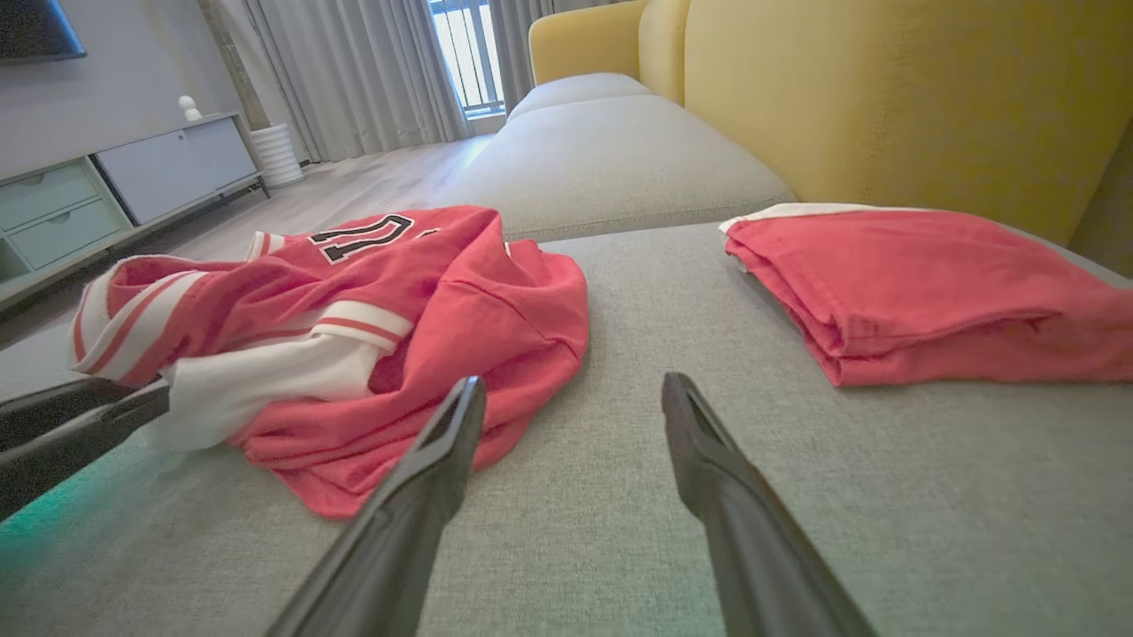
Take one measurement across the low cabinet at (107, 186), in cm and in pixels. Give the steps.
Actual size ~ 35.8 cm
Opposite edges: (92, 153), (133, 240)
Size in pixels = sqrt((133 - 92)**2 + (240 - 153)**2) = 96 px
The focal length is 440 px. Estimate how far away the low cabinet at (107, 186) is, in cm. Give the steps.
Distance from the camera = focal length * actual size / size in pixels = 440 * 35.8 / 96 = 164.1 cm
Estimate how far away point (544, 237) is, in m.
0.56
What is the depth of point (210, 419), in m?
0.20
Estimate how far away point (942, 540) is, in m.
0.14
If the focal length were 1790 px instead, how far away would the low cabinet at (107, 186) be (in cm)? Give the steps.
Distance from the camera = focal length * actual size / size in pixels = 1790 * 35.8 / 96 = 667.5 cm
